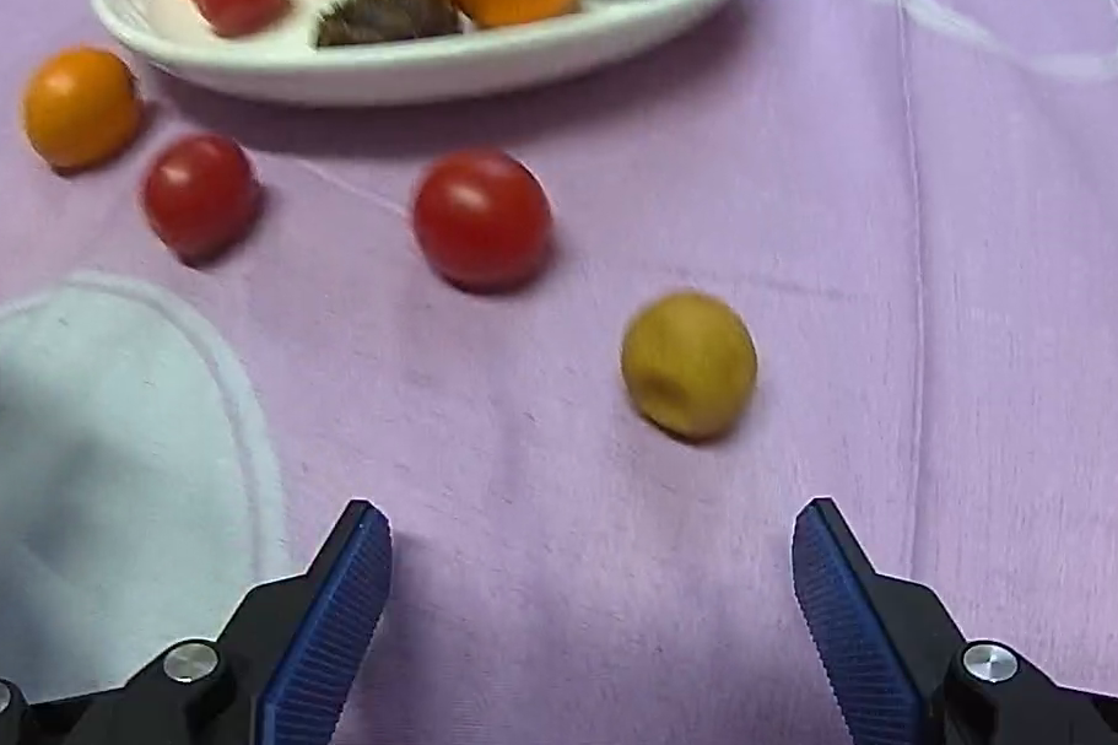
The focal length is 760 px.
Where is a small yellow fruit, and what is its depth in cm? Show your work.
Location: (690, 365)
Endpoints: (666, 435), (710, 295)
Apparent size = sqrt((710 - 666)^2 + (435 - 295)^2) = 147 px
Real size: about 2.8 cm
Depth = focal length * real size / apparent size = 760 * 2.8 / 147 = 14.5 cm
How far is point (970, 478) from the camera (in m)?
0.14
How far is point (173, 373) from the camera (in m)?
0.15
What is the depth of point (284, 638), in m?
0.08
